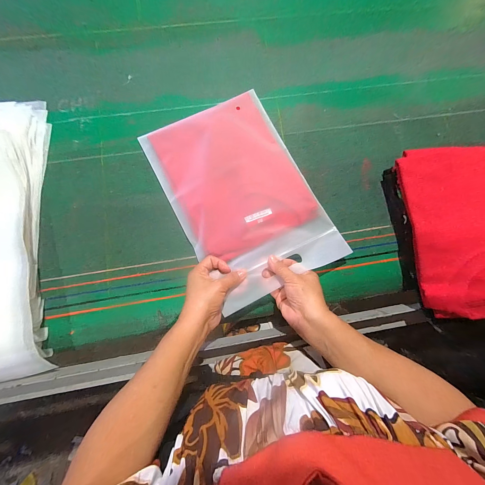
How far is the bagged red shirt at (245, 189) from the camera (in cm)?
39.9
